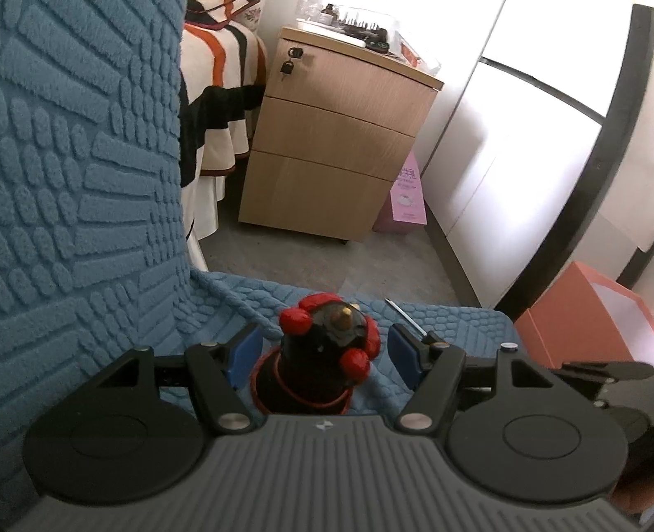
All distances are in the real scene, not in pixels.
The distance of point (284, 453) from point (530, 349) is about 38.6 cm.
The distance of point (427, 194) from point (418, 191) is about 18.6 cm.
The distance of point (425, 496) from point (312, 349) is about 13.1 cm.
